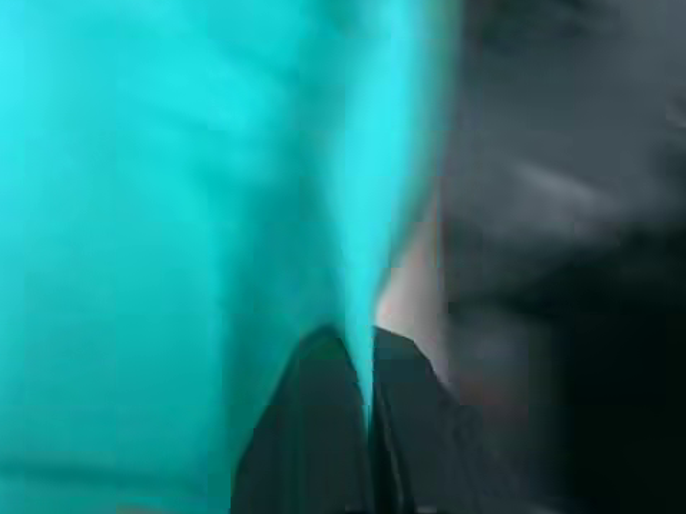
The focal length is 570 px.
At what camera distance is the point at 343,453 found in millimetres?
63

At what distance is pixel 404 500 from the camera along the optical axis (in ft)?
0.193

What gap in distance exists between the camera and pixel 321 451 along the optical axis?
0.205ft

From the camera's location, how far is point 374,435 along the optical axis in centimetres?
6.7

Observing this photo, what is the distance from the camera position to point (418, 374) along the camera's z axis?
0.074 m

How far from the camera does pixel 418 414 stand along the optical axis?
0.220 feet

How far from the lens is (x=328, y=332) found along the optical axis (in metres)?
0.080

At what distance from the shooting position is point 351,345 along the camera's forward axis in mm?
77

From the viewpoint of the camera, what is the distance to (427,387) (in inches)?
2.83

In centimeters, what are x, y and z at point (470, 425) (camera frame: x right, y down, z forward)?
(1.6, 2.1, 6.9)

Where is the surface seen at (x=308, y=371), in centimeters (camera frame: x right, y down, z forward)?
(-0.5, 1.5, 7.2)
